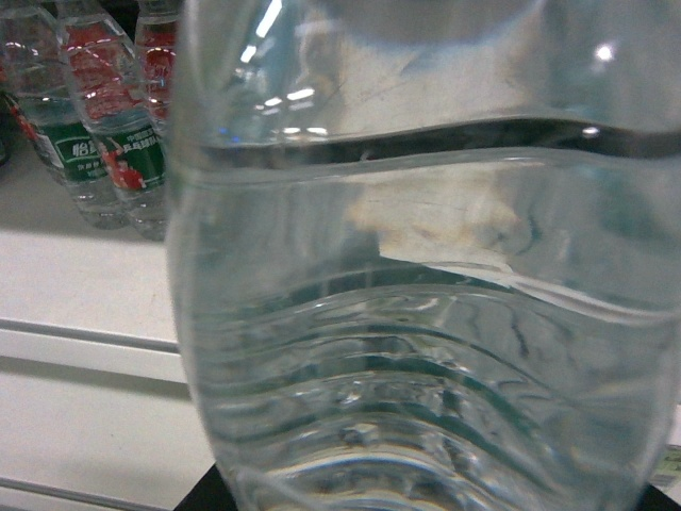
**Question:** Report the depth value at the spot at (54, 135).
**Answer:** About 0.364 m.

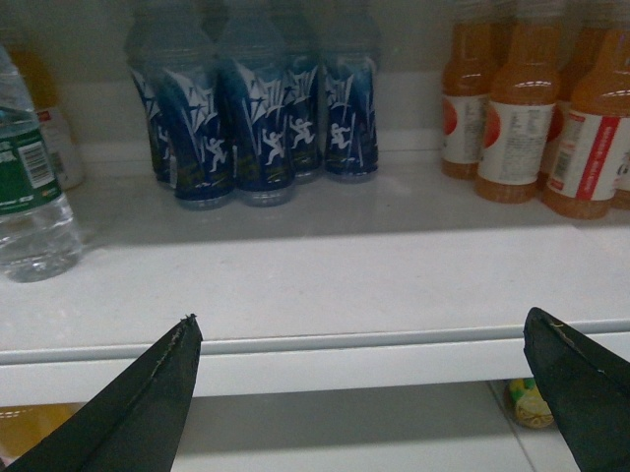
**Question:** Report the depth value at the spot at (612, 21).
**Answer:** About 0.349 m.

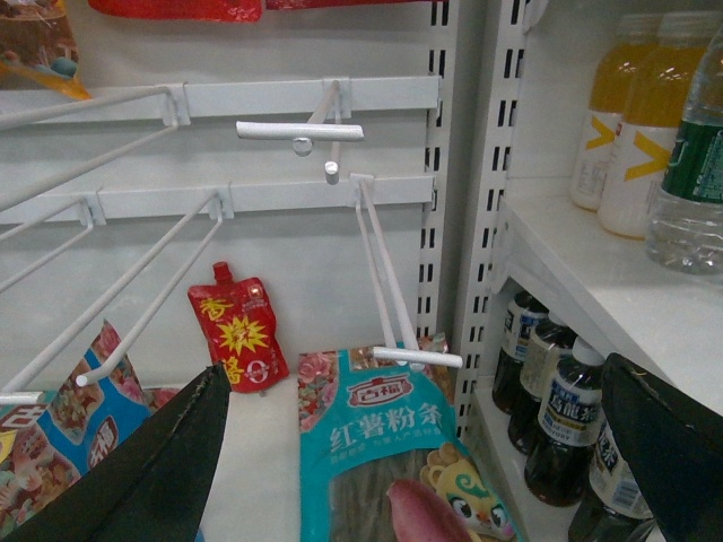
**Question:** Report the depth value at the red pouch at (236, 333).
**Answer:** About 0.565 m.

